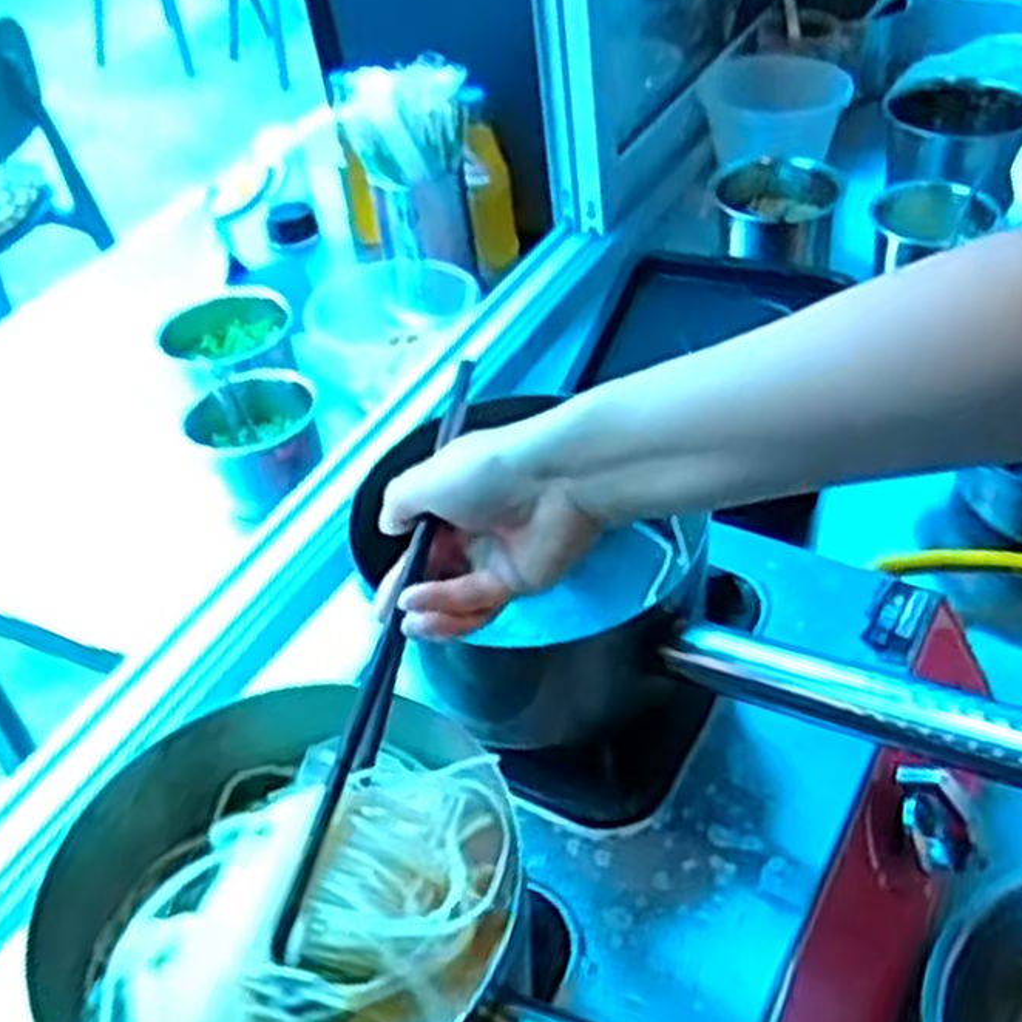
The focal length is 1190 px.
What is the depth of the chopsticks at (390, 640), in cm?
48.2
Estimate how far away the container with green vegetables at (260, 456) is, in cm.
104.9
